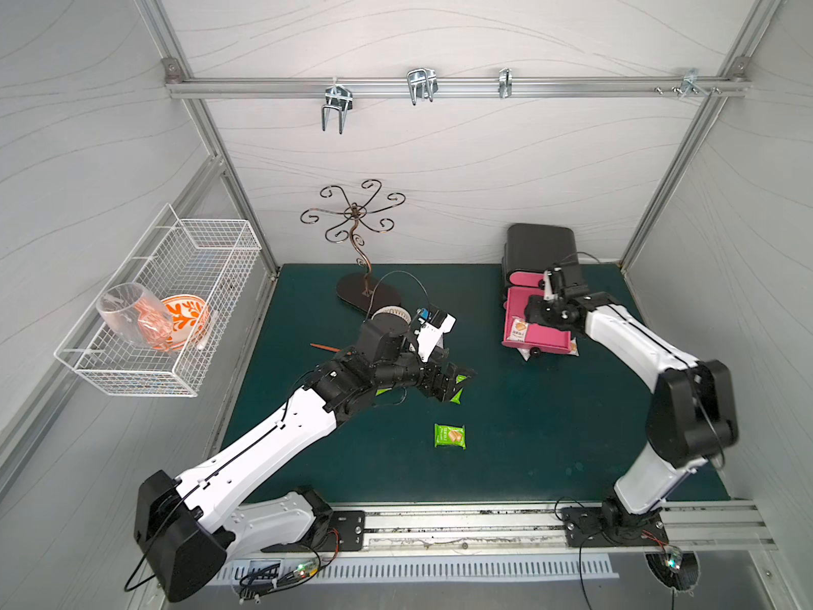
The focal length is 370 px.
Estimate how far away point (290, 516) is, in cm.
59.1
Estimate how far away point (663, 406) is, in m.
0.489
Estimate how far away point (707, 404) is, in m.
0.520
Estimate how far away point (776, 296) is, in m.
0.737
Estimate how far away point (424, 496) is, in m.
0.802
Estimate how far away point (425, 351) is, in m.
0.632
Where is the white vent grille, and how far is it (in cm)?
(600, 564), 72.0 cm
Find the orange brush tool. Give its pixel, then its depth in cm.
(341, 351), 57.7 cm
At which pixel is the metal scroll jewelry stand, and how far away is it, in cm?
(365, 290), 114.0 cm
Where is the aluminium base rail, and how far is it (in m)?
(466, 535), 0.753 m
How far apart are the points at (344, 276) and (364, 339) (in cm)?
68.4
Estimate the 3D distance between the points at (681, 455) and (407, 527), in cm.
54.3
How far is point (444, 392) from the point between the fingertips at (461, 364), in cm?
10.2
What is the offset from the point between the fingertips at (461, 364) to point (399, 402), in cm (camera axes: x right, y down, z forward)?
-11.2, 5.7, -5.9
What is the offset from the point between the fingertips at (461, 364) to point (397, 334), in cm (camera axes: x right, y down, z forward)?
-10.6, -7.1, -16.0
